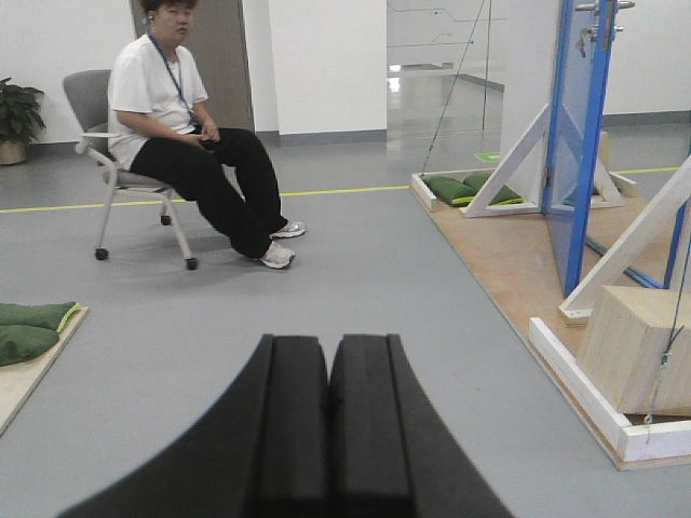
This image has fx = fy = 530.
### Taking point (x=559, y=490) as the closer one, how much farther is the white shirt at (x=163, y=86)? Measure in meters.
~1.1 meters

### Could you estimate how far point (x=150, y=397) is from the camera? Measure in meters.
~1.6 meters

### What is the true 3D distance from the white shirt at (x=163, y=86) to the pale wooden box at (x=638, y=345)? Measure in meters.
~2.0 meters

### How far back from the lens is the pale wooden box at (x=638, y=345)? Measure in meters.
~1.2 meters

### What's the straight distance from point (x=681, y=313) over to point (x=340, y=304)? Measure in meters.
~1.1 meters

